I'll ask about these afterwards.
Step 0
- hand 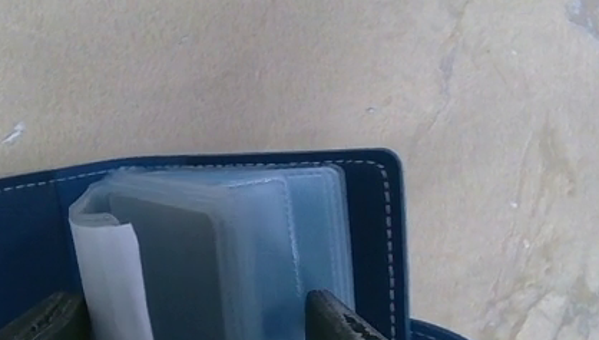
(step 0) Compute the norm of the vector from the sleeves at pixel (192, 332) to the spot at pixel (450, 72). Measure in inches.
5.8 in
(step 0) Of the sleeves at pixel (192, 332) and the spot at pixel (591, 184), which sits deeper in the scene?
The spot at pixel (591, 184)
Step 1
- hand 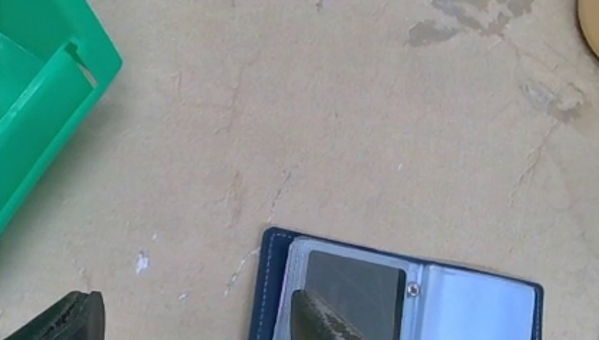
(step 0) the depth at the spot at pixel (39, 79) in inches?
6.4 in
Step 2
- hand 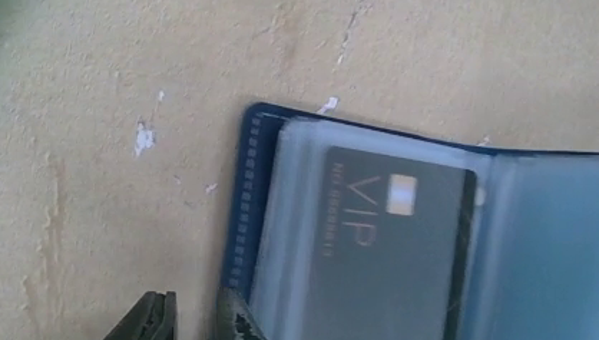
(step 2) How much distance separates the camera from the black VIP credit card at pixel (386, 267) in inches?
7.0 in
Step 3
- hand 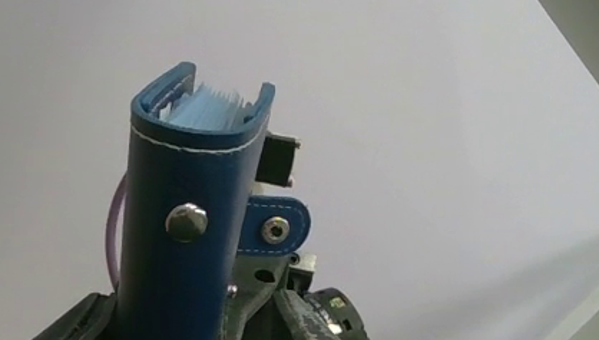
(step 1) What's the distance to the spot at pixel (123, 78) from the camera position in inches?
10.5 in
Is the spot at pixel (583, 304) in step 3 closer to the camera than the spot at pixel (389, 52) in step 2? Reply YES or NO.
NO
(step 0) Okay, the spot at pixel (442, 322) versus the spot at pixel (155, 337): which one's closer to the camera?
The spot at pixel (155, 337)
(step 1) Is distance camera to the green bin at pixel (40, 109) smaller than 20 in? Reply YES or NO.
YES
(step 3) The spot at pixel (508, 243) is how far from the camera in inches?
33.0 in
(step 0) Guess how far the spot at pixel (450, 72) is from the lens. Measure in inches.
9.2 in
